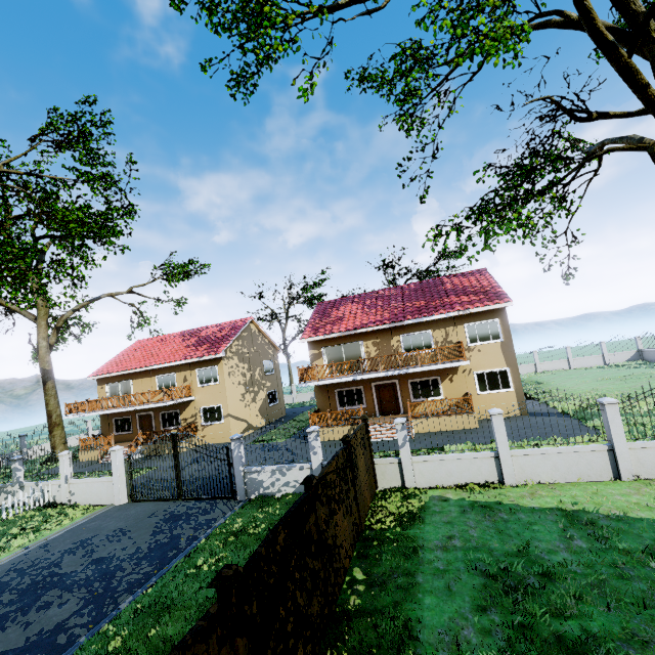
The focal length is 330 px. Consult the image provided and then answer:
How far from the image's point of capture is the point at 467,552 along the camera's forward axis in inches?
291

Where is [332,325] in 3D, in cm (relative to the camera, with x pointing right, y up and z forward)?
(33, 11, 2342)

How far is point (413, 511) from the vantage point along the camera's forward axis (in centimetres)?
946

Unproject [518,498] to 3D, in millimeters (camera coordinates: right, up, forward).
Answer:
(5468, -4911, 9383)

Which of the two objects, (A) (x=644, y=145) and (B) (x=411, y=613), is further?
(A) (x=644, y=145)

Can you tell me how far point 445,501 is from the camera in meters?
9.87

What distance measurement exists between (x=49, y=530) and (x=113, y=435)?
14.0 meters

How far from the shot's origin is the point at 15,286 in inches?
592

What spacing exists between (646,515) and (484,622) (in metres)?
5.36

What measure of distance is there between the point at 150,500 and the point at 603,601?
15801 millimetres

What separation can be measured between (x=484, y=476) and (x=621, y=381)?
67.8ft

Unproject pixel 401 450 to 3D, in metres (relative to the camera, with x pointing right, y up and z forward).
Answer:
(2.59, -4.31, 11.45)

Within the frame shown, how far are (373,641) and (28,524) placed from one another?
16055 mm

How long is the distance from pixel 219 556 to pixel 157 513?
223 inches

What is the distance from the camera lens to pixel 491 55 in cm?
1188

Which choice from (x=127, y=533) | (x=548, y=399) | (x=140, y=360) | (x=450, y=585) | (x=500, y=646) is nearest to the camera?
(x=500, y=646)

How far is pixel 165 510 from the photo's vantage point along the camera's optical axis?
43.4 feet

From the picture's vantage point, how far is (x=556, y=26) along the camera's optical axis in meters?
16.8

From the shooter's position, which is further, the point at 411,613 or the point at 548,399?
the point at 548,399

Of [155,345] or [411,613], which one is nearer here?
[411,613]

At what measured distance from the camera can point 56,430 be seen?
91.5 feet

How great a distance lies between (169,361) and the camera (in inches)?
1026

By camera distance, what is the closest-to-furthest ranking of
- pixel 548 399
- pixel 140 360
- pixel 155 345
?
1. pixel 548 399
2. pixel 140 360
3. pixel 155 345
